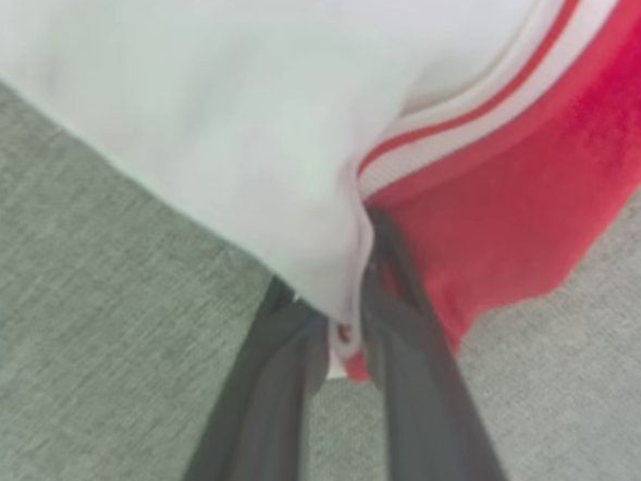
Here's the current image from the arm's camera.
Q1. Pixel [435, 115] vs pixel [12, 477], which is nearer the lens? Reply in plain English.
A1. Between pixel [12, 477] and pixel [435, 115], the nearer to the camera turns out to be pixel [435, 115].

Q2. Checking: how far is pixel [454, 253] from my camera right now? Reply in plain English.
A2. Pixel [454, 253] has a depth from the camera of 106 millimetres.

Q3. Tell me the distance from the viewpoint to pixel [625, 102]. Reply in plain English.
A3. Measured from the camera, pixel [625, 102] is 94 millimetres away.

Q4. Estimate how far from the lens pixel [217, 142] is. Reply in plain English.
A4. Pixel [217, 142] is at a depth of 95 millimetres.

